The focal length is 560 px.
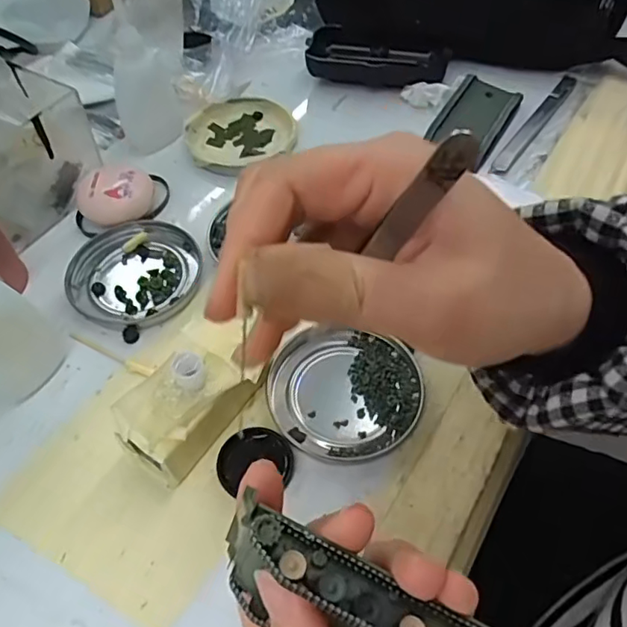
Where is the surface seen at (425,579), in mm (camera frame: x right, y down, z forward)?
(32, 75, 160)

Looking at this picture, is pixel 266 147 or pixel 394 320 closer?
pixel 394 320

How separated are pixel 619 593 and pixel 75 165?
0.39 meters

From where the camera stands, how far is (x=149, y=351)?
0.31 metres

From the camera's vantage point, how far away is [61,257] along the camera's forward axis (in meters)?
0.36

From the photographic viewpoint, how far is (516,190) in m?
0.38

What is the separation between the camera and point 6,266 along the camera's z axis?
327mm

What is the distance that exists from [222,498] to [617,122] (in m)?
0.38

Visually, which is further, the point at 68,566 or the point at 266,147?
the point at 266,147

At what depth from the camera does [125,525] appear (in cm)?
26.2

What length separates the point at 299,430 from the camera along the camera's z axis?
0.935 feet

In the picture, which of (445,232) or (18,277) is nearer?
(445,232)

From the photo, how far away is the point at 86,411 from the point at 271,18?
0.39m

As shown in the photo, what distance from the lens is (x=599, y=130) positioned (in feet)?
1.34

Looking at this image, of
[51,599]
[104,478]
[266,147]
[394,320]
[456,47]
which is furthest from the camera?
[456,47]

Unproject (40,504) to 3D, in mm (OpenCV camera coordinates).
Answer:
(-129, 90, 267)

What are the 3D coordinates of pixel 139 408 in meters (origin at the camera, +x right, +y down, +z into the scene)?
(-0.079, 0.043, 0.254)

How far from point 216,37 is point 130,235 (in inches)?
8.27

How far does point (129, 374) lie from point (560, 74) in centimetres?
40.9

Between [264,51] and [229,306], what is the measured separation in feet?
1.30

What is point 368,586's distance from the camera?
0.17m

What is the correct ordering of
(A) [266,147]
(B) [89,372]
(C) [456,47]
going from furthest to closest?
(C) [456,47] → (A) [266,147] → (B) [89,372]

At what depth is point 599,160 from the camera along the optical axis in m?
0.39
